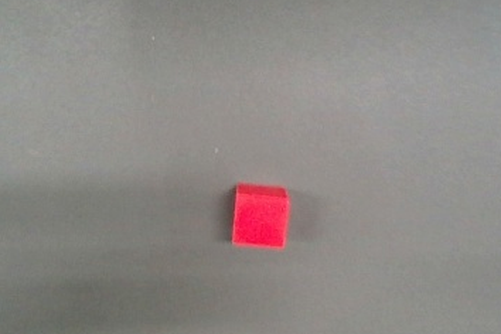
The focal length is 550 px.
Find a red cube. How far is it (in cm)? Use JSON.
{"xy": [261, 204], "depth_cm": 37.1}
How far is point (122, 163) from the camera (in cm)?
39.7
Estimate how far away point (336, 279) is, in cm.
42.2
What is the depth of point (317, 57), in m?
0.382
